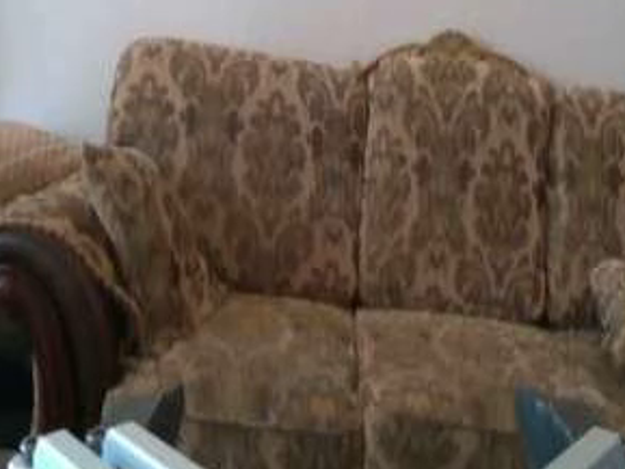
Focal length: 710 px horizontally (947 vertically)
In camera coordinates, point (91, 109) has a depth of two hundred twenty-seven centimetres.
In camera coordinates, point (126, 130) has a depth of one hundred ninety-five centimetres.
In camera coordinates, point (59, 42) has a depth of two hundred twenty-five centimetres.
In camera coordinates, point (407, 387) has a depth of one hundred forty-six centimetres.
